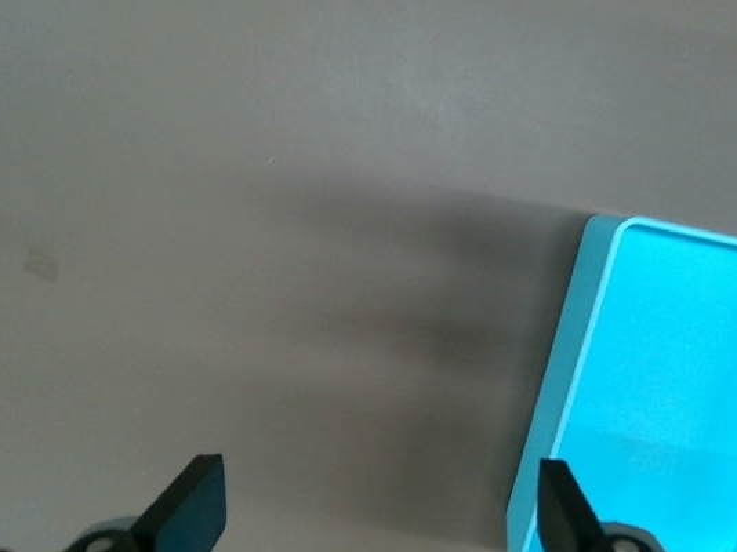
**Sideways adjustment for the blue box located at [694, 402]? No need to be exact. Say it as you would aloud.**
right: twenty-five centimetres

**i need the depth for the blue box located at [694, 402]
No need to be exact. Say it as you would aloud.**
forty-seven centimetres

